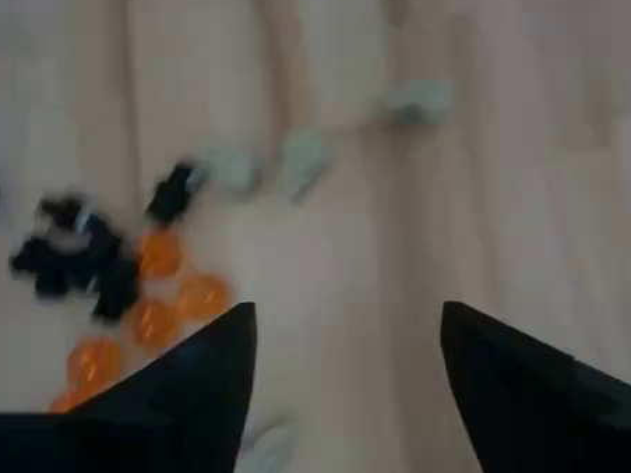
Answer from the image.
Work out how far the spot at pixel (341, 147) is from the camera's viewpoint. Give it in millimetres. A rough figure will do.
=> 228 millimetres
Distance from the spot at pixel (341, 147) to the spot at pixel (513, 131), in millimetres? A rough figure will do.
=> 83 millimetres
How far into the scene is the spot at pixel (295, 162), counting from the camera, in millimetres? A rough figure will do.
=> 212 millimetres
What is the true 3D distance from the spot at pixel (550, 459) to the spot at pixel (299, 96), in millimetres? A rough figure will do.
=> 202 millimetres
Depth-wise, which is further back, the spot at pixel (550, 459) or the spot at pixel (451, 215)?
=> the spot at pixel (451, 215)
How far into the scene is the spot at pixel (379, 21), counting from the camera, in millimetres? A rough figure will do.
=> 239 millimetres
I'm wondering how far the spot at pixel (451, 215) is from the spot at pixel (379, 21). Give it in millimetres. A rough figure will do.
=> 109 millimetres
